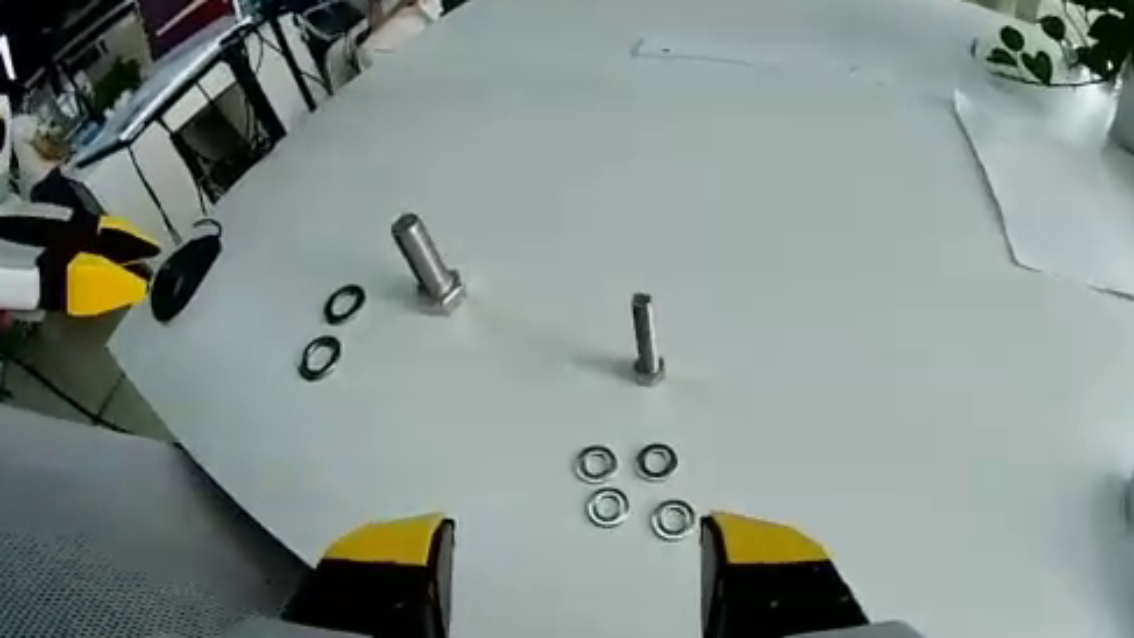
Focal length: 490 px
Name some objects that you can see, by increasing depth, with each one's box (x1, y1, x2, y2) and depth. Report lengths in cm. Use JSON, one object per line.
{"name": "silver metal washer", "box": [650, 498, 696, 543], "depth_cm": 20.4}
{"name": "silver metal washer", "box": [584, 487, 631, 529], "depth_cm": 21.4}
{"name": "silver metal washer", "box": [575, 445, 617, 484], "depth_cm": 23.0}
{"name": "silver metal bolt", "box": [631, 293, 666, 387], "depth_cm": 24.4}
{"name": "silver metal bolt", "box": [391, 214, 466, 314], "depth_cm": 30.2}

